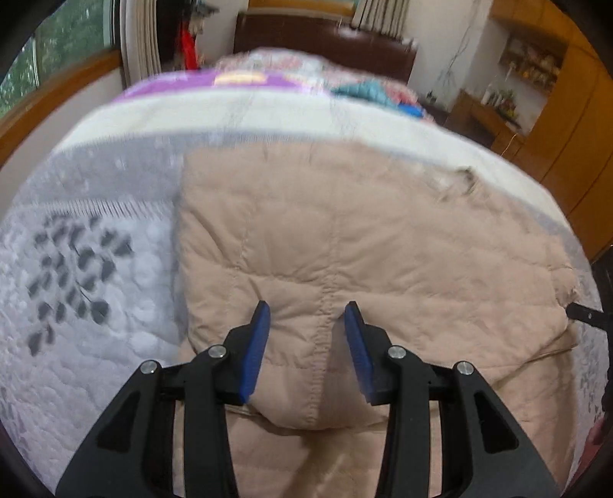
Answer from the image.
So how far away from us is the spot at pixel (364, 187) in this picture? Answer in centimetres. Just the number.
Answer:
20.9
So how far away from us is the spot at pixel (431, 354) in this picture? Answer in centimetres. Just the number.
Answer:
13.1
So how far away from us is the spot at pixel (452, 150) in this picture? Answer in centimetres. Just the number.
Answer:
37.8
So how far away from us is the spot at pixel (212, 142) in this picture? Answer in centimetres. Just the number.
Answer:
26.2
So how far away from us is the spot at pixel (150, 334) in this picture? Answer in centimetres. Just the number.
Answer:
13.2
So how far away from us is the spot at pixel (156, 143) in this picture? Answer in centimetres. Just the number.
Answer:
25.3
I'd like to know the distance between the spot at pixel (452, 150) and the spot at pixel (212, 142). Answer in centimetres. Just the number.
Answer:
43.4
